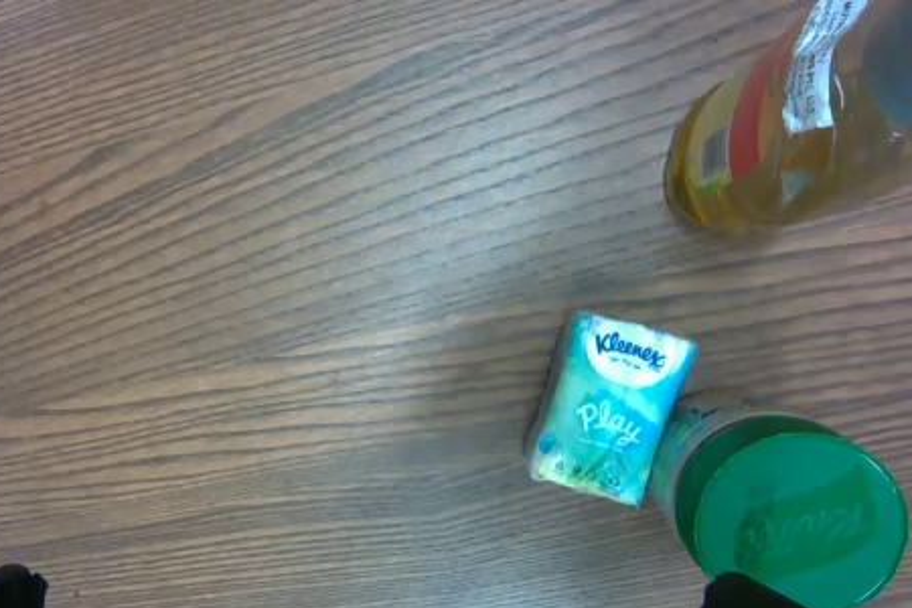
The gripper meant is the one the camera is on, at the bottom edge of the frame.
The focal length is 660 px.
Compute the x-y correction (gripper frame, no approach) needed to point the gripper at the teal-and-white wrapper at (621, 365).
3.7 in to the right, 1.6 in down.
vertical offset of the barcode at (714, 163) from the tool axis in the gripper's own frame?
1.6 in up.
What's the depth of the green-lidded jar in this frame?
About 8.4 in.
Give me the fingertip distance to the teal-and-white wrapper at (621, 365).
About 7.8 in.
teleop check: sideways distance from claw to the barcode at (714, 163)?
4.4 in to the right.
